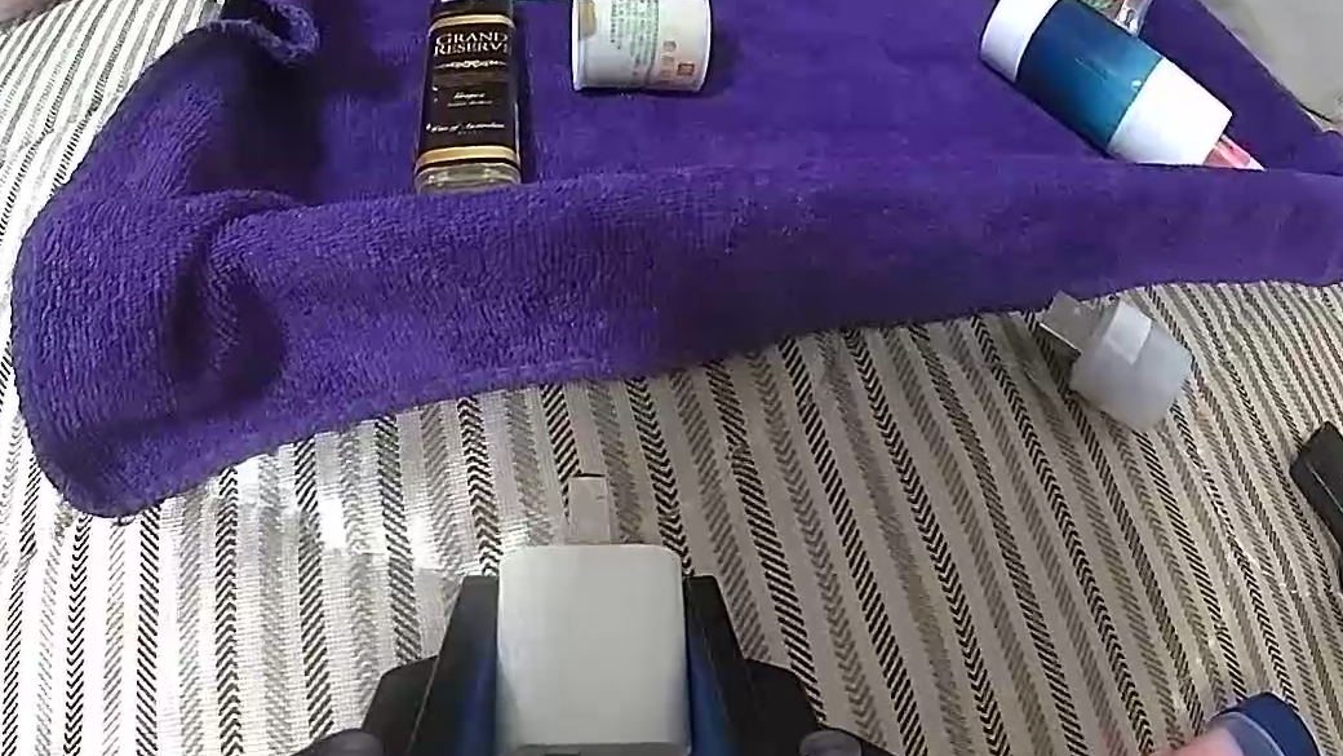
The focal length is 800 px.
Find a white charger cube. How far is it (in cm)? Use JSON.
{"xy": [588, 618], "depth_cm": 10.3}
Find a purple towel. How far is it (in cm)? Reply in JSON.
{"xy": [236, 279], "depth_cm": 11.8}
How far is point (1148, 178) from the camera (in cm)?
13.9
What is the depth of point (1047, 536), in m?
0.13
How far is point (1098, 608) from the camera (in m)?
0.13
